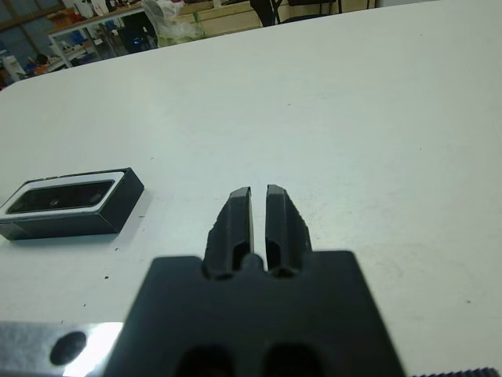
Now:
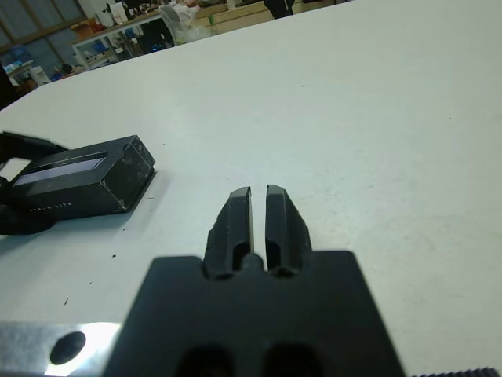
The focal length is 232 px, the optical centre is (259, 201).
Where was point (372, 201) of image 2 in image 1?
[351, 227]
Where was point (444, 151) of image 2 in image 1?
[413, 182]
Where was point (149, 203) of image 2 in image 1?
[140, 221]
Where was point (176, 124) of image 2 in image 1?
[164, 136]
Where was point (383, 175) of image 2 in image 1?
[361, 202]
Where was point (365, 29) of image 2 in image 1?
[348, 48]
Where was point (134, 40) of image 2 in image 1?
[114, 32]
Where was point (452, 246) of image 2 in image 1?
[416, 272]
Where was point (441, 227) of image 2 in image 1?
[408, 254]
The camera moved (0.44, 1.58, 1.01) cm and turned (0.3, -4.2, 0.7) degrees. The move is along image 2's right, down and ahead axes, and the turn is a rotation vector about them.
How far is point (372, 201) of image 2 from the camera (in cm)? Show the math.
Match in image 1: (351, 227)
Lens distortion: small
Without the rotation = (351, 227) rotated by (-0.3, 4.2, -0.7) degrees = (372, 228)
Shift in y = 228 − 201 = 27 px
Pixels from centre = 228 − 201 = 27 px
Depth = (focal length × move down − pixels from centre × move ahead) / shift = (232 × 1.58 − 27 × 1.01) / 27 = (366.56 − 27.27) / 27 = 339.29 / 27 = 12.6 cm
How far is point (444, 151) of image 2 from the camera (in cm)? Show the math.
Match in image 1: (413, 182)
Lens distortion: small
Without the rotation = (413, 182) rotated by (-0.3, 4.2, -0.7) degrees = (438, 180)
Shift in y = 180 − 151 = 29 px
Pixels from centre = 180 − 201 = -21 px
Depth = (focal length × move down − pixels from centre × move ahead) / shift = (232 × 1.58 − (-21) × 1.01) / 29 = (366.56 − (-21.21)) / 29 = 387.77 / 29 = 13.4 cm
